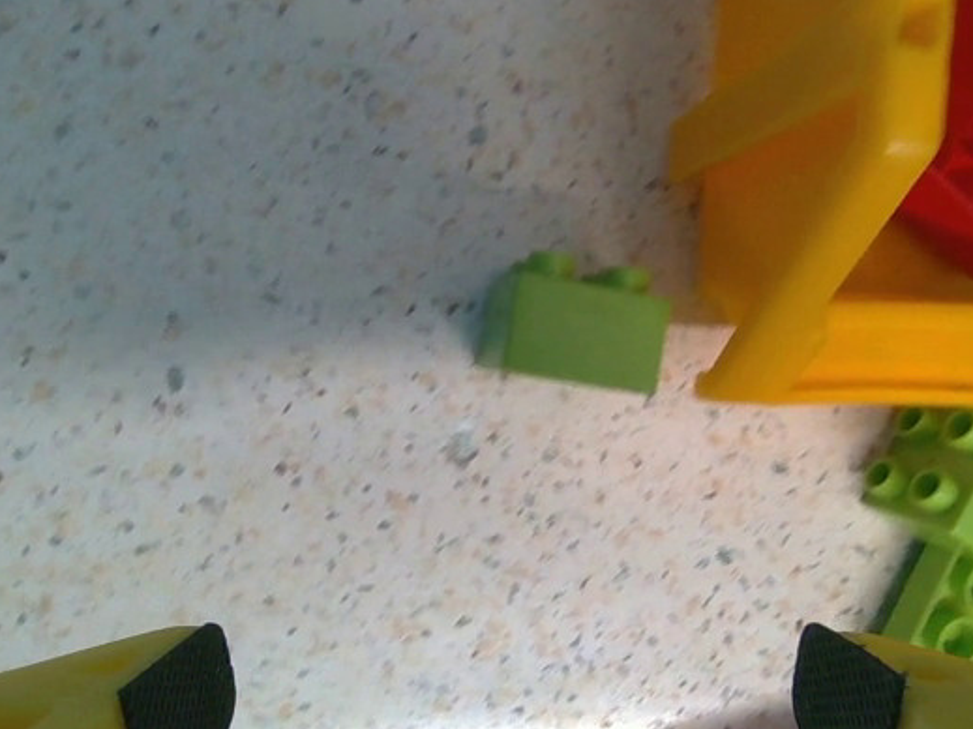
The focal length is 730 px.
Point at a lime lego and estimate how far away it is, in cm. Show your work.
Pixel: (574, 327)
Edge pixels: (563, 380), (582, 277)
Size in pixels = √((582 - 563)² + (380 - 277)²) = 105 px
True size ≈ 2.0 cm
Distance from the camera = focal length · true size / size in pixels = 730 · 2.0 / 105 = 13.9 cm
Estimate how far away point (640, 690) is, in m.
0.18
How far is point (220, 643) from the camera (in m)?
0.09
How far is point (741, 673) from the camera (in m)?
0.19
